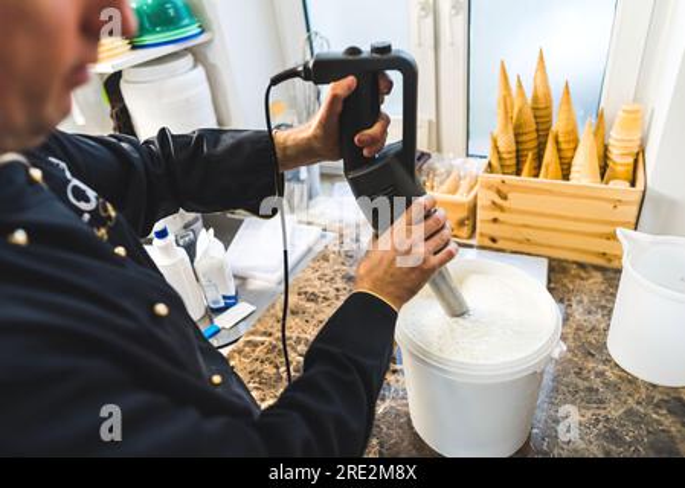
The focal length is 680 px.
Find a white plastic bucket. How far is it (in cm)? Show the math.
Pixel: (476, 388)
Edges: (444, 455), (530, 278)
Apparent size = sqrt((530 - 444)**2 + (455 - 278)**2) = 197 px
Real size ~ 29.6 cm
Distance from the camera = focal length * real size / apparent size = 680 * 29.6 / 197 = 102.2 cm
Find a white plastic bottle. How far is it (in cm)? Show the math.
Pixel: (177, 272)
Edges: (156, 229), (200, 317)
Apparent size = sqrt((200 - 156)**2 + (317 - 229)**2) = 98 px
Real size ~ 19.0 cm
Distance from the camera = focal length * real size / apparent size = 680 * 19.0 / 98 = 131.8 cm
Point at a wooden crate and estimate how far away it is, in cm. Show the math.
Pixel: (557, 217)
Edges: (478, 215), (636, 218)
Apparent size = sqrt((636 - 478)**2 + (218 - 215)**2) = 158 px
Real size ~ 31.8 cm
Distance from the camera = focal length * real size / apparent size = 680 * 31.8 / 158 = 136.9 cm
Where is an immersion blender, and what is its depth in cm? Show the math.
Pixel: (389, 159)
Edges: (347, 49), (447, 314)
Apparent size = sqrt((447 - 347)**2 + (314 - 49)**2) = 283 px
Real size ~ 41.3 cm
Distance from the camera = focal length * real size / apparent size = 680 * 41.3 / 283 = 99.2 cm
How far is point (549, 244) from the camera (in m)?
1.410
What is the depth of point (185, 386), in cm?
74.8
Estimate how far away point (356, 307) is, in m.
0.897
